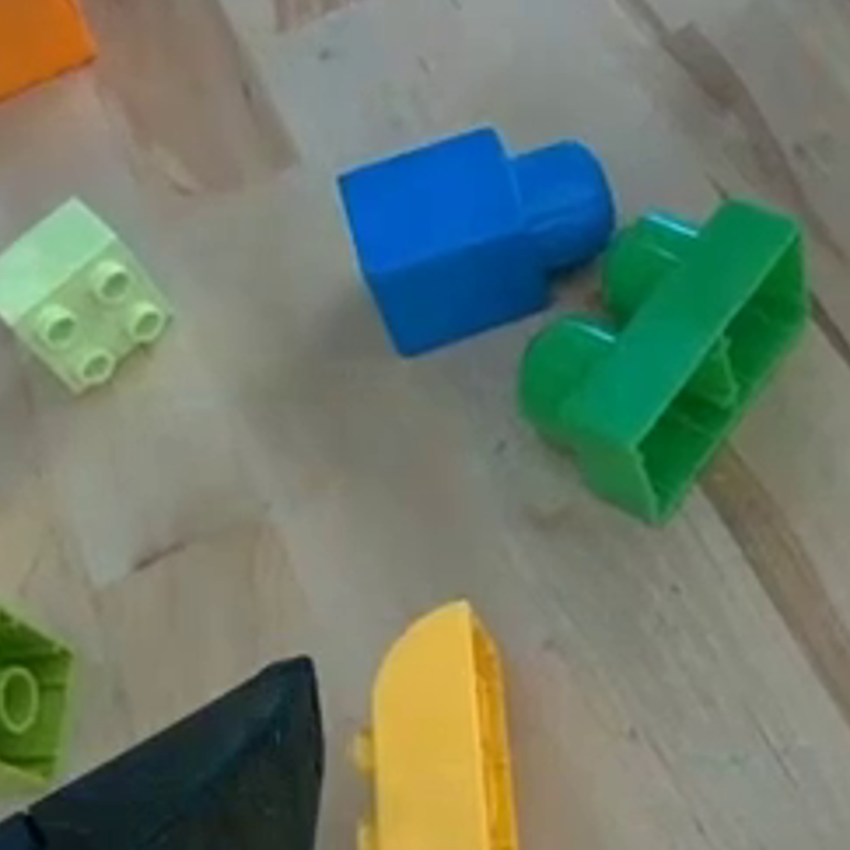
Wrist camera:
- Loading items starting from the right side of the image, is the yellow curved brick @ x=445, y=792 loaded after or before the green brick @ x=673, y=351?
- after
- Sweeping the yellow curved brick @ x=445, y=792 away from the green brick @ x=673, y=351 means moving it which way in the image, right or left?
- left
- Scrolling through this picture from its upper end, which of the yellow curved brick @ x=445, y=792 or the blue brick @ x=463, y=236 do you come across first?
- the blue brick
